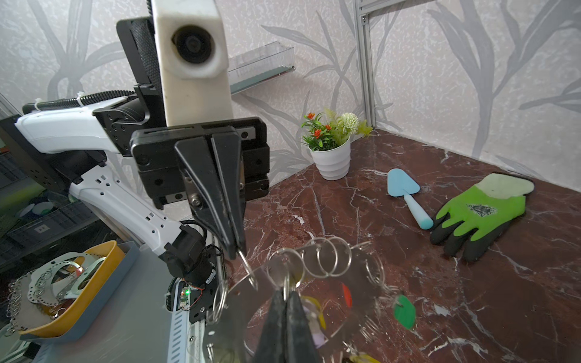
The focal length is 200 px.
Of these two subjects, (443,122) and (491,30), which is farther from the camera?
(443,122)

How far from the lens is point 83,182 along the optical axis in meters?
0.360

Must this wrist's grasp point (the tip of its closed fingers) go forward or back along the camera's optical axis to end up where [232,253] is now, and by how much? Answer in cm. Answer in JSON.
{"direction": "forward", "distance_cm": 1.9}

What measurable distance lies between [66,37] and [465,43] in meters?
0.960

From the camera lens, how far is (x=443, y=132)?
2.049ft

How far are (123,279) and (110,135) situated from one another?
576mm

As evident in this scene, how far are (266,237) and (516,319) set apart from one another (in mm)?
475

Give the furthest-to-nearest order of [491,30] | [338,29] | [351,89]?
[351,89], [338,29], [491,30]

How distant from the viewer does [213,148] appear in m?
0.143

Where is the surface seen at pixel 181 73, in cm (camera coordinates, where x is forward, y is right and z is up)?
(11.3, -5.6, 5.7)

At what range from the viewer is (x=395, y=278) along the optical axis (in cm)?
38.5

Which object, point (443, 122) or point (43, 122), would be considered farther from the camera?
point (443, 122)

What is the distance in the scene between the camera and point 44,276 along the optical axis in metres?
0.586

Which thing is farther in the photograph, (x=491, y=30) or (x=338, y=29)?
(x=338, y=29)

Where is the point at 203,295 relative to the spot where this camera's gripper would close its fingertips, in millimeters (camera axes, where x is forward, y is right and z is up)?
(388, -186, -199)

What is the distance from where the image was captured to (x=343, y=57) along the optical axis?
0.747 meters

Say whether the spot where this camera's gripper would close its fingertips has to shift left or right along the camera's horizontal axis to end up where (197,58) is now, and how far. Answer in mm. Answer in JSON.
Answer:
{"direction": "left", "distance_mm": 46}

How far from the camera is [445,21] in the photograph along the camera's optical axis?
50.0cm

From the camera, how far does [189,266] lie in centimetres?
45.0

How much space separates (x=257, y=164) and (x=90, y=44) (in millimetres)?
644

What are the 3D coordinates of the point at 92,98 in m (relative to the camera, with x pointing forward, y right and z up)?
(0.291, -0.271, 0.113)

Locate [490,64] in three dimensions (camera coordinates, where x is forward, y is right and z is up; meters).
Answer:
(0.460, 0.468, 0.250)

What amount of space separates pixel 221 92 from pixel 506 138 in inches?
26.50

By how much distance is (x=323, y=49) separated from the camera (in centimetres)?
71.3

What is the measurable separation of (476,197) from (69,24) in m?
1.012

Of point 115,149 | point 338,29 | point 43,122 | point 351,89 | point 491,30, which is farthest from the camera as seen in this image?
point 351,89

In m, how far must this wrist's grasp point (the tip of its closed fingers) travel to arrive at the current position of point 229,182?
0.070
